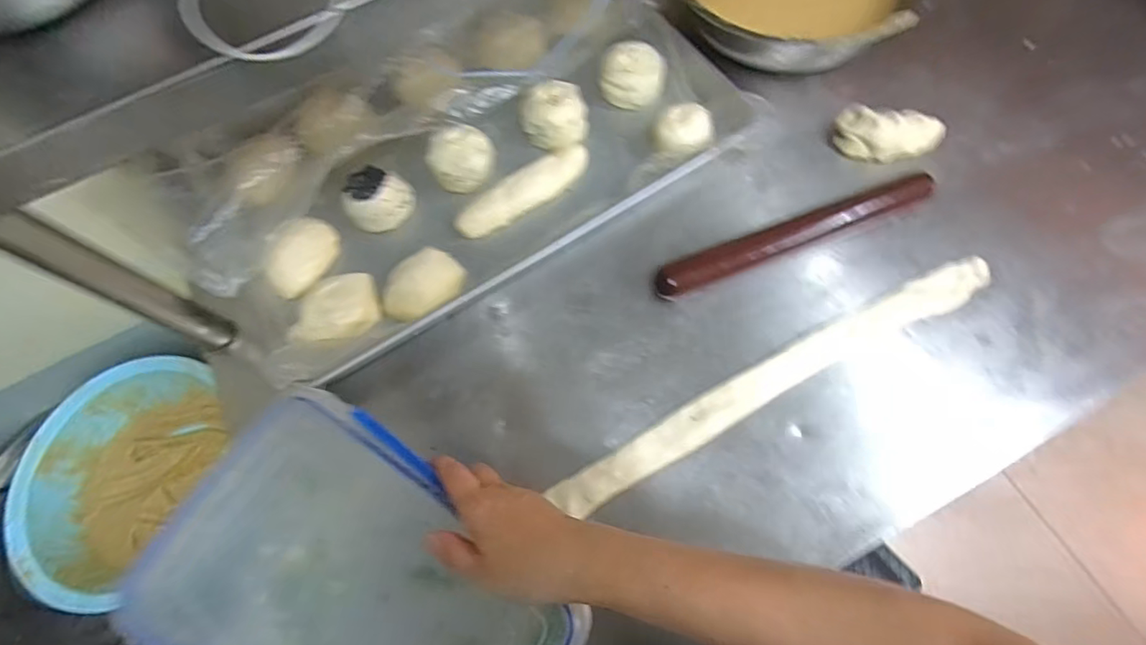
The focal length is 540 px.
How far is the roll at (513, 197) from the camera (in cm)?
63.8
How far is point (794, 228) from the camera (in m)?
0.57
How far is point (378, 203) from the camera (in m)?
0.61
